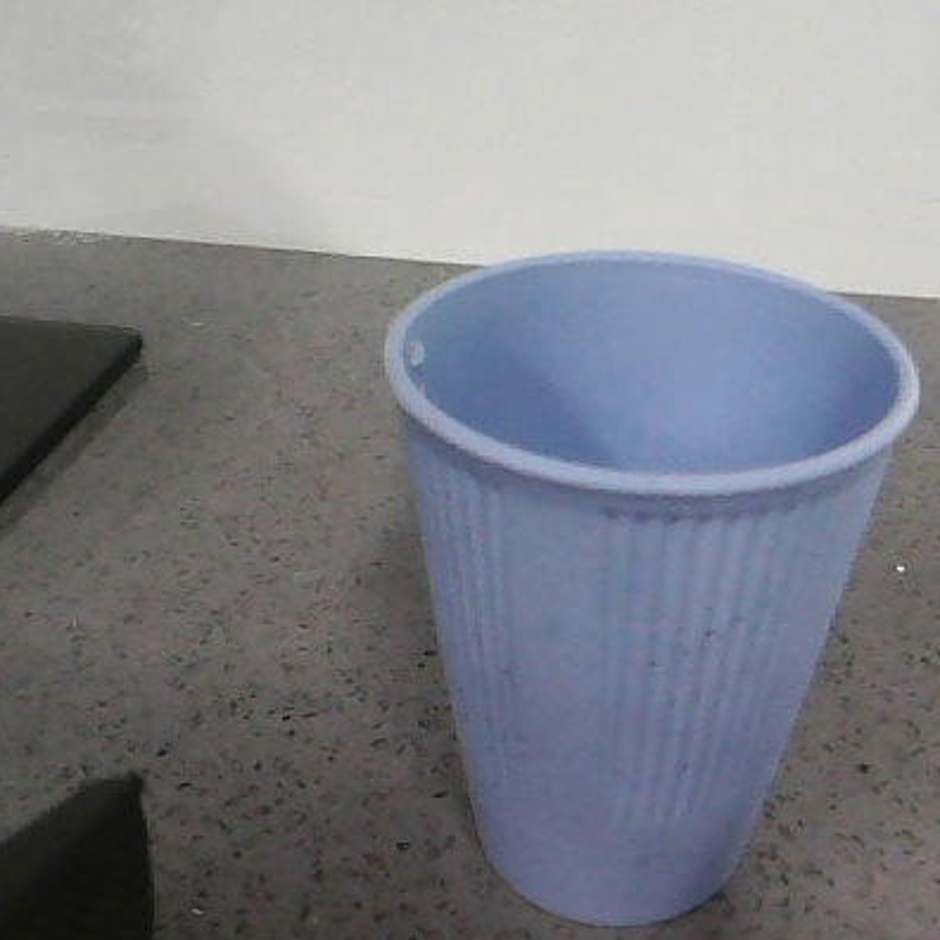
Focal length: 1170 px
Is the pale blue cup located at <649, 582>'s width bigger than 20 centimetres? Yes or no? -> No.
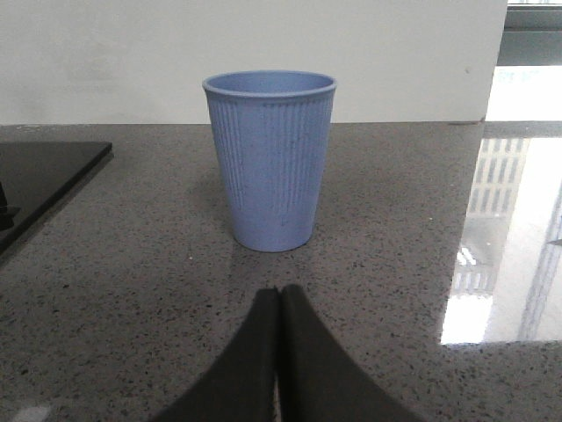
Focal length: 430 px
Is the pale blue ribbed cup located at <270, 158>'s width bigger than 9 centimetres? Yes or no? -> No.
